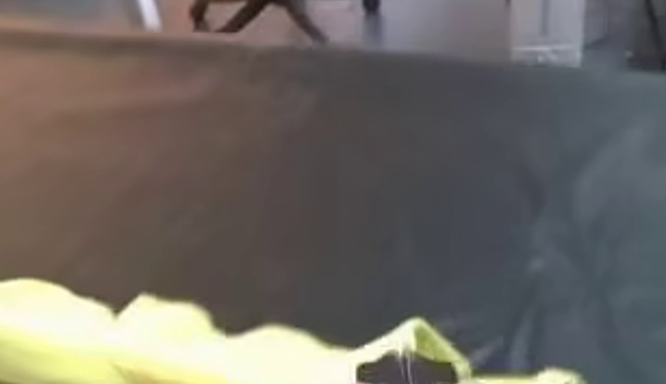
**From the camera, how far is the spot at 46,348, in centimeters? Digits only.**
26.4

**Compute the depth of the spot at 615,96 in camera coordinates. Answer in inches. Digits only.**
18.0

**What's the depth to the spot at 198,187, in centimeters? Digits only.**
44.2

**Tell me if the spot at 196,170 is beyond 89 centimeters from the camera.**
No

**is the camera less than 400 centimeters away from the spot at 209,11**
Yes

